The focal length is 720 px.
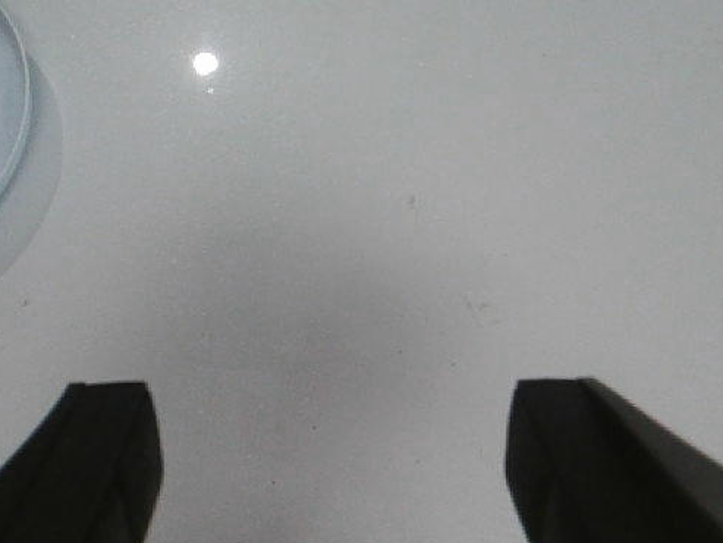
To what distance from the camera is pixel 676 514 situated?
0.08m

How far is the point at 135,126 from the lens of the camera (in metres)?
0.38

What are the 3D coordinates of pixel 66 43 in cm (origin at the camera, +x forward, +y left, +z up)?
(39.4, 16.6, 12.8)

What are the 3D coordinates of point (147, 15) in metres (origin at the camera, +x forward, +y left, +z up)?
(0.397, 0.121, 0.144)

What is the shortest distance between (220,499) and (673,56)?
31.8 cm

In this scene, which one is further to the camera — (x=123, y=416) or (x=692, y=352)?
(x=692, y=352)

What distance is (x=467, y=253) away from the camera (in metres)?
0.36

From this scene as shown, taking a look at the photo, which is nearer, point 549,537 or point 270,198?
point 549,537

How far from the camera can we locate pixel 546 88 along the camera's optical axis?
1.255 ft

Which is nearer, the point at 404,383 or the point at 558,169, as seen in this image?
the point at 404,383

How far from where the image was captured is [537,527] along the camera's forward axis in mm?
102

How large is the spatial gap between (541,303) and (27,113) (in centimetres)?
28.0

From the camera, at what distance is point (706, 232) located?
1.192 feet

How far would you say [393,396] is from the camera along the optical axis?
0.35 m

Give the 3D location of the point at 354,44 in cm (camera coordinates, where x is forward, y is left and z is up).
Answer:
(39.1, 0.4, 12.4)

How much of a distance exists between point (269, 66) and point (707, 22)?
233 mm

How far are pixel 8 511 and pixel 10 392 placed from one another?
30.0 centimetres

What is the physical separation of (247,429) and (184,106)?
0.17 metres

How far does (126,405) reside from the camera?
0.10 m

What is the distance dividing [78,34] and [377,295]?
0.737 feet

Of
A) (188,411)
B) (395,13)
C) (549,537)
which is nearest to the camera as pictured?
(549,537)

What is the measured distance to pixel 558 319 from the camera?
0.35m

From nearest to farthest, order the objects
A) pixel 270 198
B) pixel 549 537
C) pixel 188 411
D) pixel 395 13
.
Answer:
pixel 549 537, pixel 188 411, pixel 270 198, pixel 395 13
